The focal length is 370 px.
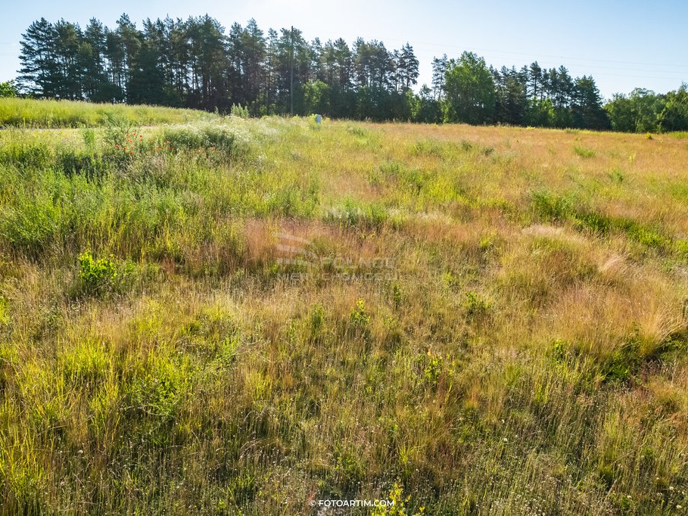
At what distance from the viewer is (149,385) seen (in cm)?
269

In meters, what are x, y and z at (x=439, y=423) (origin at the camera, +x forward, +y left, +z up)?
(2.69, -0.70, -1.21)

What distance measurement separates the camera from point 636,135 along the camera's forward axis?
30.8 m

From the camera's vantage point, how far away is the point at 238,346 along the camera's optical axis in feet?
10.7

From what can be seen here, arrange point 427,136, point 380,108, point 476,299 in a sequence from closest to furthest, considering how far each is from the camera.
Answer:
point 476,299
point 427,136
point 380,108

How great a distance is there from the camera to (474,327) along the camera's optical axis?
13.1ft

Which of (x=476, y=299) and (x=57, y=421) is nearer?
(x=57, y=421)

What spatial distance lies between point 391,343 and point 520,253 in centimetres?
305

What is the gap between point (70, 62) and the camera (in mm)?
53475

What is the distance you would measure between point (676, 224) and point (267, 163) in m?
9.43

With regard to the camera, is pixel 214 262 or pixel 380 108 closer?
pixel 214 262

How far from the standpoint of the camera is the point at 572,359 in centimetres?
343

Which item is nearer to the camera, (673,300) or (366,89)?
(673,300)

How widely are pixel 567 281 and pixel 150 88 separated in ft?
201

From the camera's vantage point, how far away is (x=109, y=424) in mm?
2399

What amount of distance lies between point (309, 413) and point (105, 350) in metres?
1.82

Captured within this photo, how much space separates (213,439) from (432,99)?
7667cm

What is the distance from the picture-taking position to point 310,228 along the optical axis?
20.0 ft

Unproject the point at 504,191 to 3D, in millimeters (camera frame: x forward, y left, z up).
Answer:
(9092, -3942, 1631)

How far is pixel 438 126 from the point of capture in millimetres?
30405

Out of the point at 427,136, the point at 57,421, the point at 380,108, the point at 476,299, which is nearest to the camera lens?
the point at 57,421

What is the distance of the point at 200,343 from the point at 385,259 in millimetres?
2958

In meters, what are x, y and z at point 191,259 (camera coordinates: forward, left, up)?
(4.86, 2.05, -0.03)
